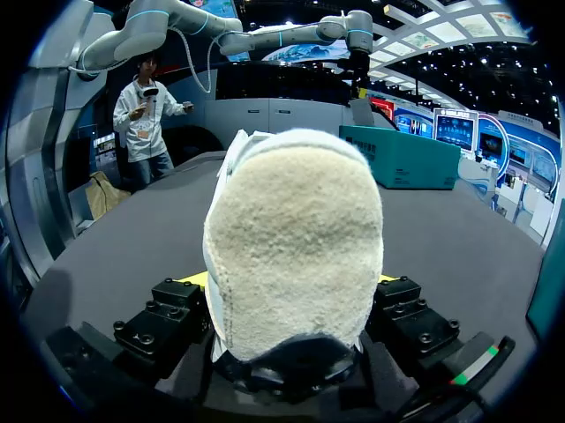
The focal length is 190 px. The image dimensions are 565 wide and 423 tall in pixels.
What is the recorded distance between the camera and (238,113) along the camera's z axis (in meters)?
2.253

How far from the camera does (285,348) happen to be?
4.5cm

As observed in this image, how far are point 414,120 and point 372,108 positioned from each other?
13.101 ft

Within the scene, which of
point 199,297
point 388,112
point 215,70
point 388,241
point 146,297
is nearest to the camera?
point 199,297

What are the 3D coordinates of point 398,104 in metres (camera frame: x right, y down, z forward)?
(3.586, -3.158, 4.586)

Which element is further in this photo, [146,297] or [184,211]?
[184,211]

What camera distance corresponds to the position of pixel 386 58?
372.5 cm

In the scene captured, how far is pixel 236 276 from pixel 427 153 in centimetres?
51.3

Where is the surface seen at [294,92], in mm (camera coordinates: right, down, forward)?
(111, -1538, 2291)

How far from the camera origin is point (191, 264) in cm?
16.6

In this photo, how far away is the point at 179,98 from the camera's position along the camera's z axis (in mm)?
2034

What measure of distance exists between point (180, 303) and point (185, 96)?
9.392 ft

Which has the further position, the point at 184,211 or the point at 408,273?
the point at 184,211

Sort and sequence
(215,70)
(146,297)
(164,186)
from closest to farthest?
1. (146,297)
2. (164,186)
3. (215,70)

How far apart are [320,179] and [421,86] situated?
286.07 inches

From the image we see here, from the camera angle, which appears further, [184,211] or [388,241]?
[184,211]

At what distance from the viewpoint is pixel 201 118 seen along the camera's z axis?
2.196m

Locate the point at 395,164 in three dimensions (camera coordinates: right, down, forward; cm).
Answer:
(25.1, -9.0, 37.5)

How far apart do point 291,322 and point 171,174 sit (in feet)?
1.928

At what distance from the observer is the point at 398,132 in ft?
1.126

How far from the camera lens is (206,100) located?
6.947 feet

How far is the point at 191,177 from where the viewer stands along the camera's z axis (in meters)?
0.461

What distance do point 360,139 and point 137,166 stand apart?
154.1cm
